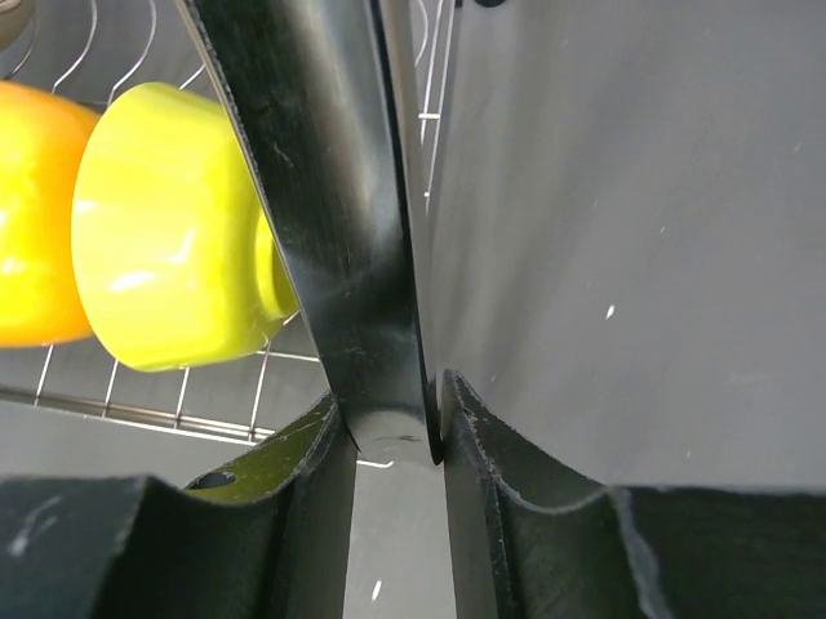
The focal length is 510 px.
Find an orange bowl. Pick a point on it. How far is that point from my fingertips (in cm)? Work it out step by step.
Where the fingertips would meet: at (400, 382), depth ≈ 14.9 cm
Orange bowl: at (44, 129), depth ≈ 17.4 cm
Forward = object depth − fingertip depth = 17.4 − 14.9 = 2.5 cm
Right of the fingertips ≈ -12.4 cm
Down from the fingertips ≈ -8.4 cm
Straight-line distance = √(forward² + right² + down²) = √(2.5² + (-12.4)² + (-8.4)²) = 15.2 cm
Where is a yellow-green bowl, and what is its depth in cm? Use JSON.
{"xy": [185, 284], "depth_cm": 15.0}
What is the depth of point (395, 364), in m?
0.10
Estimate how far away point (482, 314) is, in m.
0.27
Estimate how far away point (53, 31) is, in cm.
34.9
